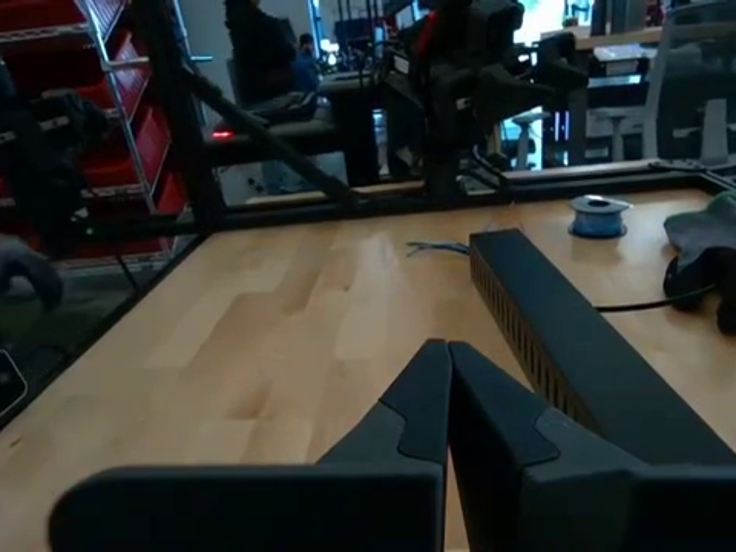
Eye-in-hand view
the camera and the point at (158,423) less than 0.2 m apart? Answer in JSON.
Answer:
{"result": false}
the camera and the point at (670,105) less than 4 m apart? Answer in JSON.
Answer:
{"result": true}
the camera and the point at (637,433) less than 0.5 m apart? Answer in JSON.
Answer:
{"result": true}
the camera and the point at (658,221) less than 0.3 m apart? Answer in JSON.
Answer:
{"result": false}
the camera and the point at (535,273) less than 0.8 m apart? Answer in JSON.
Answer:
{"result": true}
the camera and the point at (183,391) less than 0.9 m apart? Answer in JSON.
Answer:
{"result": true}
